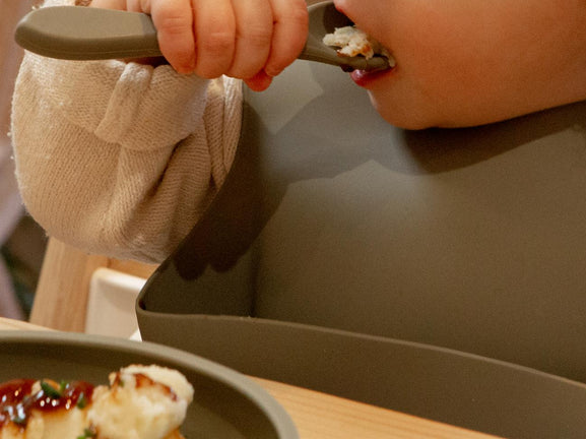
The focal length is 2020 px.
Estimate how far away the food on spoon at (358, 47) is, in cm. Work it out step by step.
Opposite edges: (323, 42), (389, 56)
Physical size across the view ≈ 2.0 cm
Size in the image = sqrt((389 - 323)^2 + (56 - 42)^2) = 67 px
Depth = focal length * physical size / size in the image = 2020 * 2.0 / 67 = 60.3 cm
